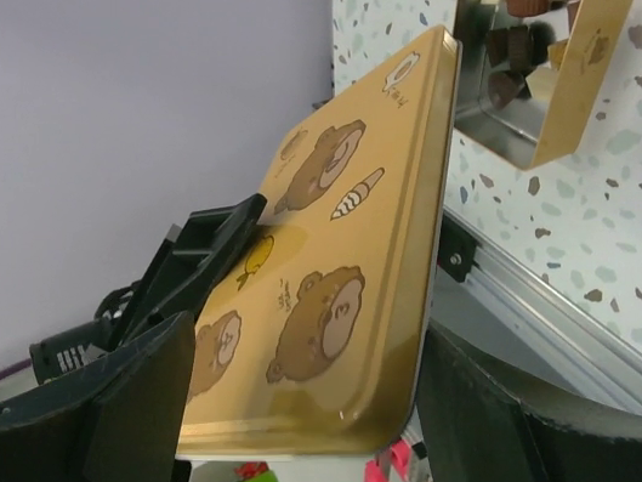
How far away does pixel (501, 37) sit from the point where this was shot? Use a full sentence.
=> The camera depth at pixel (501, 37) is 40.5 centimeters.
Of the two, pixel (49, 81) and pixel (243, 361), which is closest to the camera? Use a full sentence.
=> Of pixel (49, 81) and pixel (243, 361), the lower depth value goes to pixel (243, 361).
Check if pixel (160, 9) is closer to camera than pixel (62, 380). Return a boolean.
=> False
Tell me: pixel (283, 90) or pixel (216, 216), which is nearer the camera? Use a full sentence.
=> Looking at pixel (283, 90) and pixel (216, 216), the camera sits closer to pixel (216, 216).
